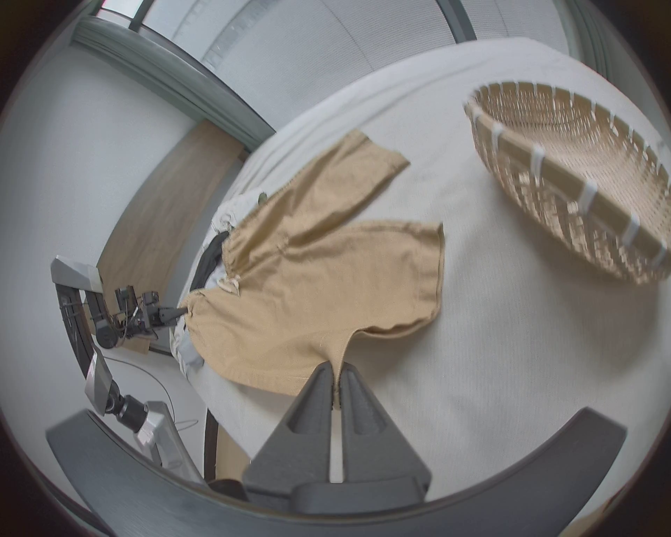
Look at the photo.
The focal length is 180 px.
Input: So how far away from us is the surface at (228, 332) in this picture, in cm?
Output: Depth: 26.9 cm.
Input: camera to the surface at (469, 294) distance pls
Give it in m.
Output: The surface at (469, 294) sits about 0.137 m away.
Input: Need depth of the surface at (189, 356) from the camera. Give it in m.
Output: The depth is 0.376 m.
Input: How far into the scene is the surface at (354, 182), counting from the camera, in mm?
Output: Estimated at 291 mm.
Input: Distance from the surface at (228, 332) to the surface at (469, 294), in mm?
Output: Approximately 337 mm.
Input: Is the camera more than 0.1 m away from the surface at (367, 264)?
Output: Yes
